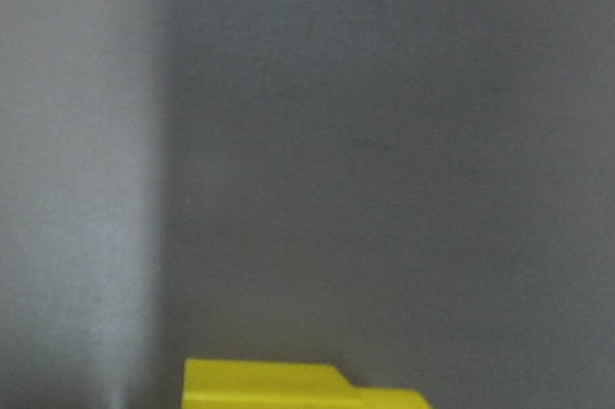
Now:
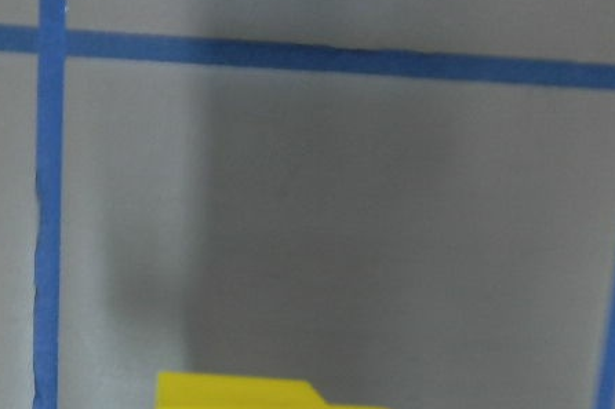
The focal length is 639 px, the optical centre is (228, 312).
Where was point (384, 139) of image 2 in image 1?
out of view
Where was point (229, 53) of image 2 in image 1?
out of view
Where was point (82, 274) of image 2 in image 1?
[20, 126]
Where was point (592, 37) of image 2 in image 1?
out of view
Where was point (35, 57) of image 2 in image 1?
out of view
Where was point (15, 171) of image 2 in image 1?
out of view
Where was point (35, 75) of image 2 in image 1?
out of view
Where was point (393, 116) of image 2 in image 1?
out of view
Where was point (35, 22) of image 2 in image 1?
out of view
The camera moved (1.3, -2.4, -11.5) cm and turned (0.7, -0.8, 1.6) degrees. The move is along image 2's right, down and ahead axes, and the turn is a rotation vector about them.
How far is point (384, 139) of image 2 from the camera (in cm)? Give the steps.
Same point in image 1: out of view, so can't triangulate
Estimated depth ≈ 25.9 cm
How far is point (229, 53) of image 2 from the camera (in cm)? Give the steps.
Same point in image 1: out of view, so can't triangulate
Estimated depth ≈ 25.3 cm
